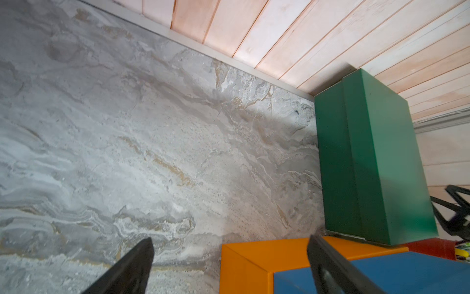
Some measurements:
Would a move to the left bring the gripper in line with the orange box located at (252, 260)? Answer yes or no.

no

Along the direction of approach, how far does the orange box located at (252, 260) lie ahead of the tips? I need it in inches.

2.3

